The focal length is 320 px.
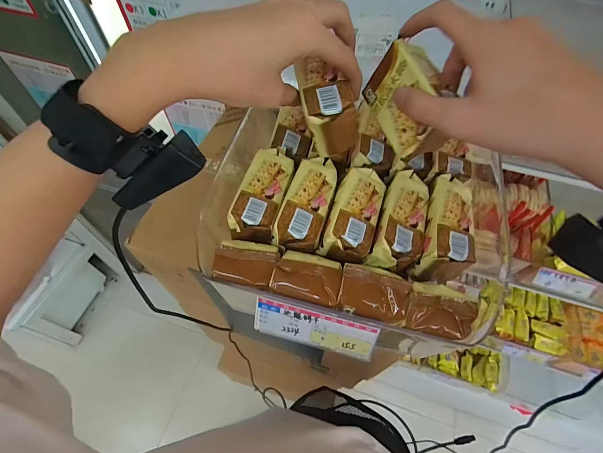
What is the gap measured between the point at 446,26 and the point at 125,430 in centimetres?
180.7

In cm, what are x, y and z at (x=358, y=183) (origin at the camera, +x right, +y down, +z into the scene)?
(5.6, -4.2, 30.7)

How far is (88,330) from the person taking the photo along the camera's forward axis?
5.239ft

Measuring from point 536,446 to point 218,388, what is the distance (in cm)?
146.0

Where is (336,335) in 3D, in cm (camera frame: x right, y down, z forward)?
(3.0, 9.4, 27.1)

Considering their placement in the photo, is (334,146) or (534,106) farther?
(334,146)

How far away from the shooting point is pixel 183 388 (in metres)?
1.483

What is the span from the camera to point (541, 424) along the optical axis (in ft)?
4.526

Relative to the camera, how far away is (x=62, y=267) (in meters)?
1.382

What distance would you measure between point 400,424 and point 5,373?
0.565 metres

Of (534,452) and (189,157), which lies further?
(534,452)

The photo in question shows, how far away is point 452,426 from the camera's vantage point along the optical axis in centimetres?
136.9

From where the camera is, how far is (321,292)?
10.51 inches

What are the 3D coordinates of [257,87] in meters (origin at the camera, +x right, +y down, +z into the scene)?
(-0.030, -0.095, 0.215)

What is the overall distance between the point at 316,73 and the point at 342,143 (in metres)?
0.064

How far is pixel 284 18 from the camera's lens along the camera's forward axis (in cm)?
21.0

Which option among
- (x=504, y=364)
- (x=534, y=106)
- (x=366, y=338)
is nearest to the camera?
(x=534, y=106)

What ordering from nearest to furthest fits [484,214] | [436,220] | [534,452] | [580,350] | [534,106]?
[534,106]
[436,220]
[484,214]
[580,350]
[534,452]

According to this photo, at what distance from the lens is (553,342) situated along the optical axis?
2.711 ft

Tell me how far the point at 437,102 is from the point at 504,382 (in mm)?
1130

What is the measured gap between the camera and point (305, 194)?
0.300m

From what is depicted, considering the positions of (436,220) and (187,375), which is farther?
(187,375)

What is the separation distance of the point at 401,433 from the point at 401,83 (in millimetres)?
568
